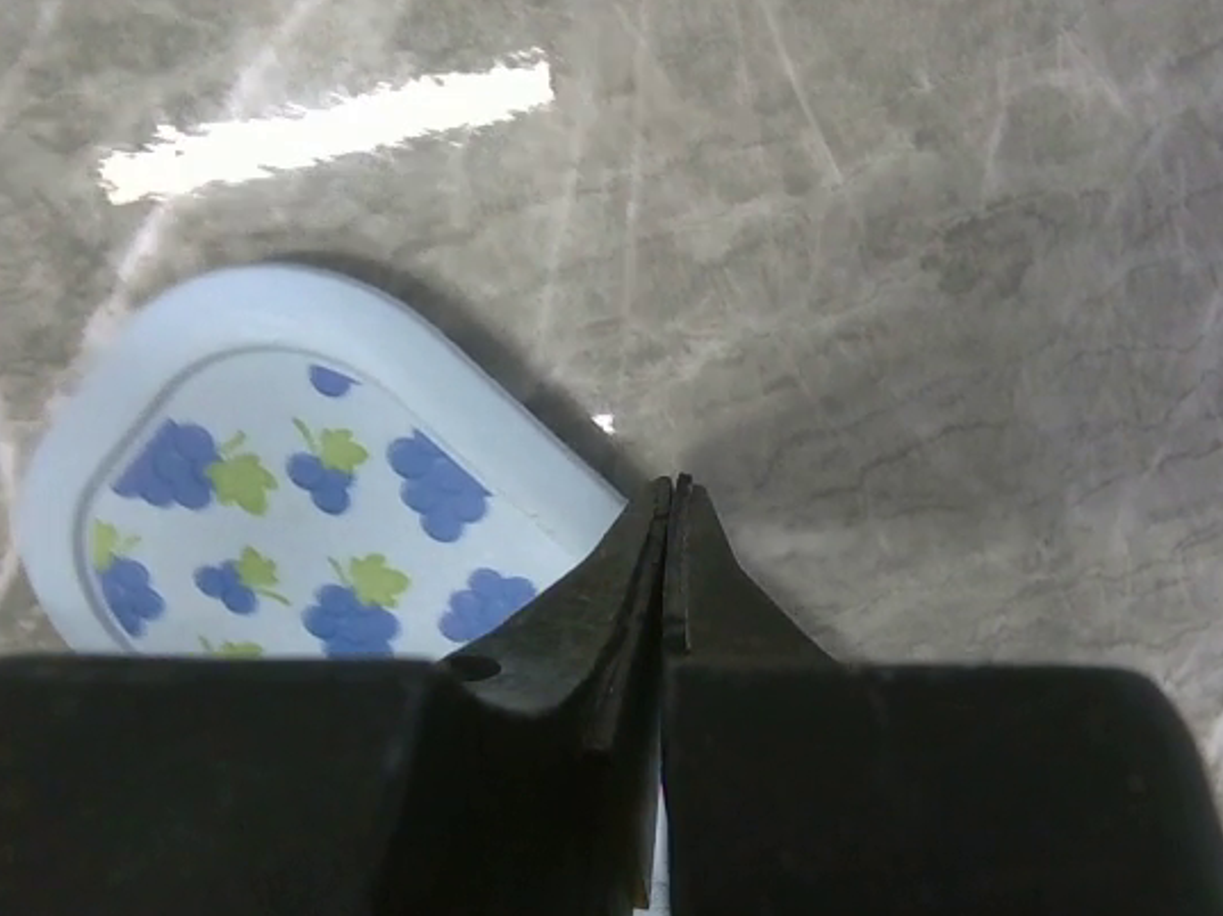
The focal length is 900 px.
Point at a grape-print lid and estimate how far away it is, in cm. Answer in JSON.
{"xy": [283, 470], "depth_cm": 15.5}
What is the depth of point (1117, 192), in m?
0.14
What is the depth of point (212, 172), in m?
0.15
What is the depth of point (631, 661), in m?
0.08
